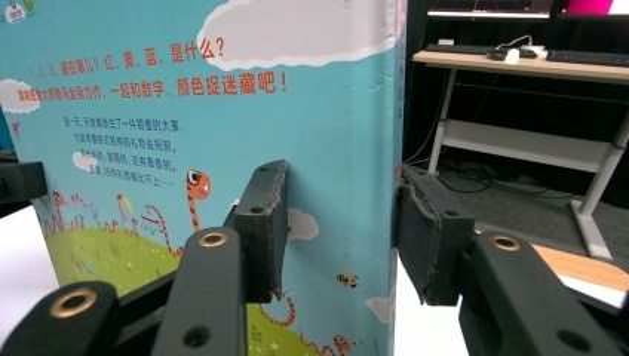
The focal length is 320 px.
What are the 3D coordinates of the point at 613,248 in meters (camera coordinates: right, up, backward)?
(1.323, -0.312, -1.415)

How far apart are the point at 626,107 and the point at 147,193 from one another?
2.029 metres

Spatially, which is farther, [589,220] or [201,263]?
[589,220]

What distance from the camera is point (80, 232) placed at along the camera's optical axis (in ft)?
0.718

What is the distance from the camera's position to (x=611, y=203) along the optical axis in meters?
1.736

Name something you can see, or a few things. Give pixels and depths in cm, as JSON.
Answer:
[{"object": "white-framed desk", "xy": [521, 141], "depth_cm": 163.8}]

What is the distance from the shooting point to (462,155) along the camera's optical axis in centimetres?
207.9

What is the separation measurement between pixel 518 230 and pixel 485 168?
60.3 cm

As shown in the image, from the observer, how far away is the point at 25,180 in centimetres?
21.3

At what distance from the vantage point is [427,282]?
76 mm

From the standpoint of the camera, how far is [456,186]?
1.892 m

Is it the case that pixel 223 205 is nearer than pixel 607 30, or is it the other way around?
pixel 223 205

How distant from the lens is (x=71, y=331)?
4.8cm

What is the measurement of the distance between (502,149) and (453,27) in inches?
26.66

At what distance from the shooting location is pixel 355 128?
0.083 metres

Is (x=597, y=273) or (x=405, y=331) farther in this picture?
(x=597, y=273)

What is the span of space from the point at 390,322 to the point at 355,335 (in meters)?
0.012

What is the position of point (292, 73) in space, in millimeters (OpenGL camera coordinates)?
(-6, 28, -88)
